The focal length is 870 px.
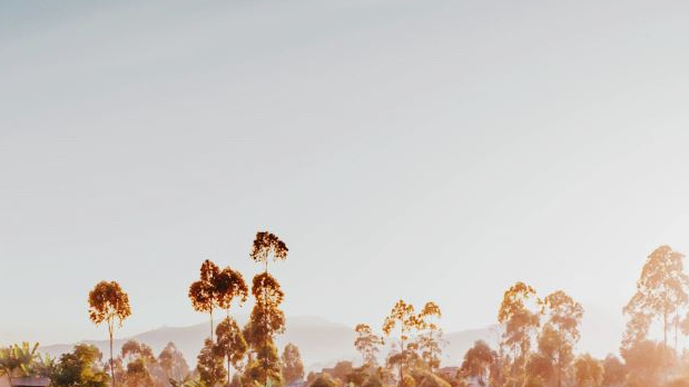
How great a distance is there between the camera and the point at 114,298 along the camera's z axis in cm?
6711

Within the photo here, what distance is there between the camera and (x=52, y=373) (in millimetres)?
61320

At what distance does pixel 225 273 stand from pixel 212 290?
168cm

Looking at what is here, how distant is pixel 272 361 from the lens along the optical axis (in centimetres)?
6795

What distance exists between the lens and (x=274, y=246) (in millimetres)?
61766

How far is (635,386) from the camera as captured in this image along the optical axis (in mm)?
72654

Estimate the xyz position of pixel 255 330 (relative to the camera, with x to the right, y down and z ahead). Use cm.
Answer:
(-674, 1039, 6477)

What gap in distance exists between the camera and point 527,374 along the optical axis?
245ft

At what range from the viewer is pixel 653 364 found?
78434 millimetres

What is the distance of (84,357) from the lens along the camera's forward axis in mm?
58885

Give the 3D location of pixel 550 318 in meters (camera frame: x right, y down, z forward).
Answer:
(17.44, 10.67, 73.77)

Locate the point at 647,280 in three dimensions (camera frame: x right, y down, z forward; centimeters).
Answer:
(2215, 645, 6404)

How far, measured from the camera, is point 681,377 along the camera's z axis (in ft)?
207
